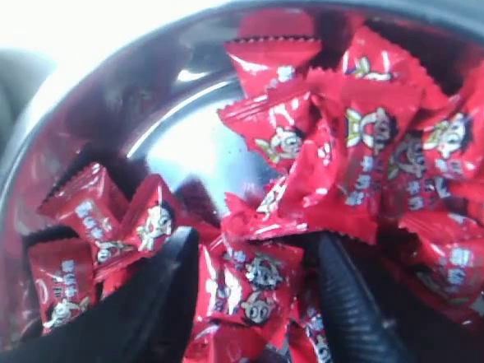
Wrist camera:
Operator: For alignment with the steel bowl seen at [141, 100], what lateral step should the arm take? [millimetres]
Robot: 41 mm to the left or so.
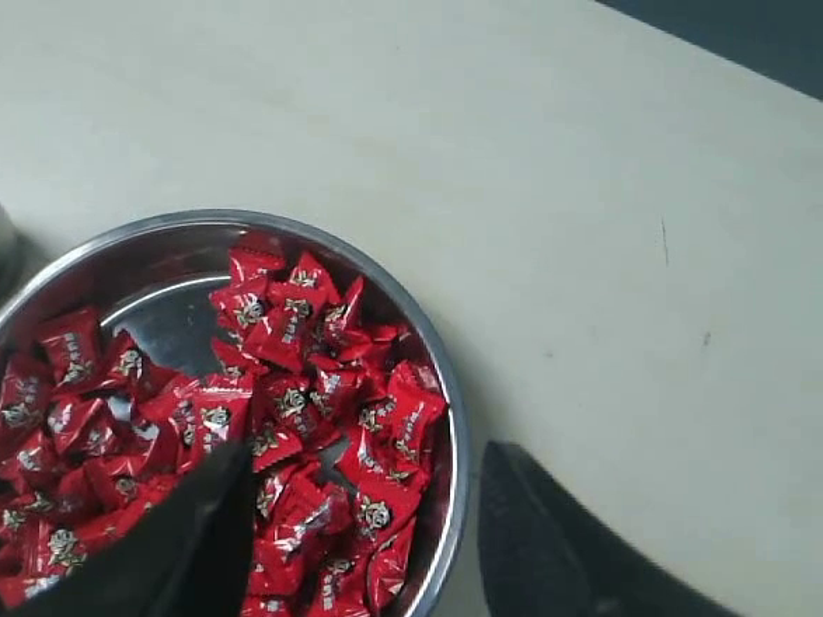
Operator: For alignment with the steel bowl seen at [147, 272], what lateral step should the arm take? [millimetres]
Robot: 109 mm to the left or so.
